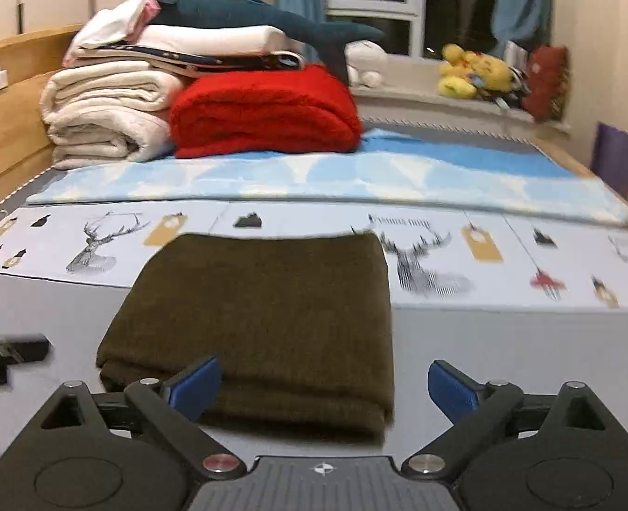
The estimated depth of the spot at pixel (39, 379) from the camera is 34.3 centimeters.
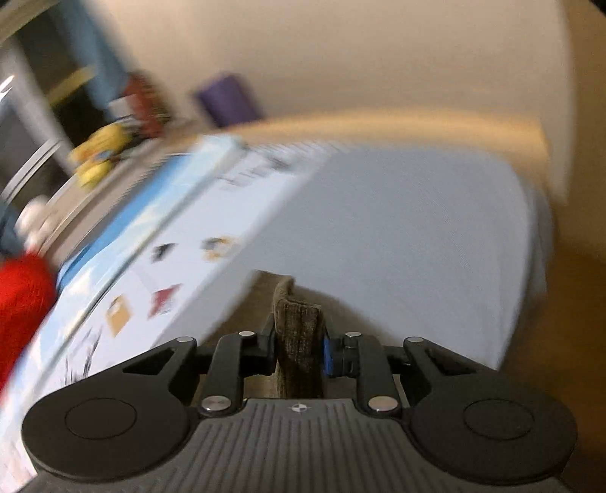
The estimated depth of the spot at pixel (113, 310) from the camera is 49.6 centimeters.
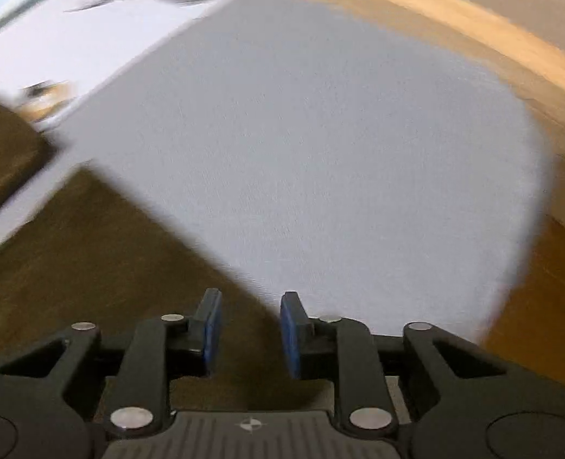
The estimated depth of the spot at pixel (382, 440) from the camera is 5.6 centimeters.
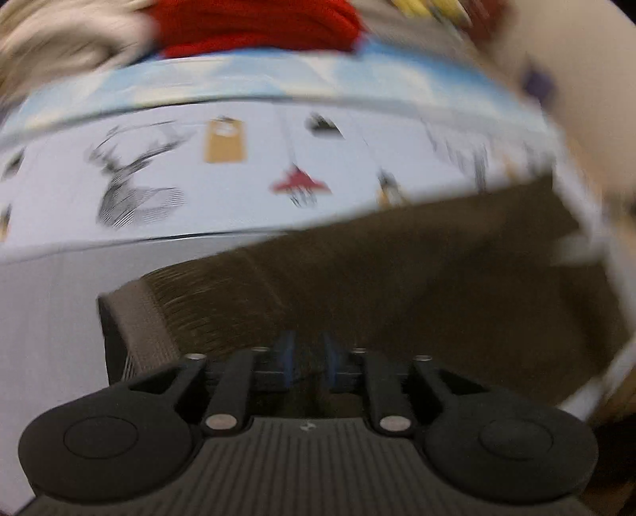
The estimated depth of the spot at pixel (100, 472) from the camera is 3.5 centimeters.
